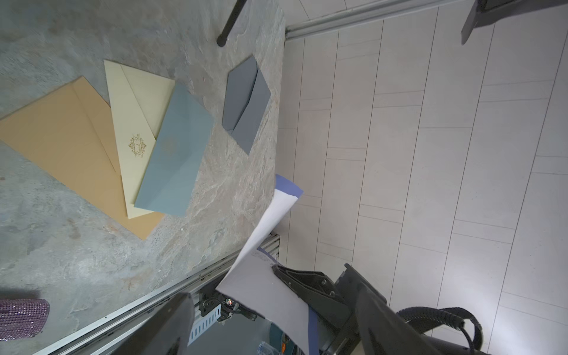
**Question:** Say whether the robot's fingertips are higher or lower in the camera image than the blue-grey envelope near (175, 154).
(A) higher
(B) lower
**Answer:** B

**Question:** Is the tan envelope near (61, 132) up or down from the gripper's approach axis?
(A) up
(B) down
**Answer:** A

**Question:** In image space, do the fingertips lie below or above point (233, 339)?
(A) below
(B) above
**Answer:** B

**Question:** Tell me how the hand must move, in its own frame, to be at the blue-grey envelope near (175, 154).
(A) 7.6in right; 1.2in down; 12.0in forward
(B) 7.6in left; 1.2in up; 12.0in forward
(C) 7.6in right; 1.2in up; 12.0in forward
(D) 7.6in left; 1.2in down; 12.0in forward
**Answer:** D

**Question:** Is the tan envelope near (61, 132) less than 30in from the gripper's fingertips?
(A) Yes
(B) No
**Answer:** A

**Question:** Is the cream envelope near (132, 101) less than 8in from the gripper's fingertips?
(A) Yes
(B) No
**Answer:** B

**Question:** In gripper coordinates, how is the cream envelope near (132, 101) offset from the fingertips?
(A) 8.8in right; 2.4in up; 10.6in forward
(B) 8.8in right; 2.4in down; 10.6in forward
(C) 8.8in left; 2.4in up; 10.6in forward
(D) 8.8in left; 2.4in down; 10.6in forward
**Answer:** C

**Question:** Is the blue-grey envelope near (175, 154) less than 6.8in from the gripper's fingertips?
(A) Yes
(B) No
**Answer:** B

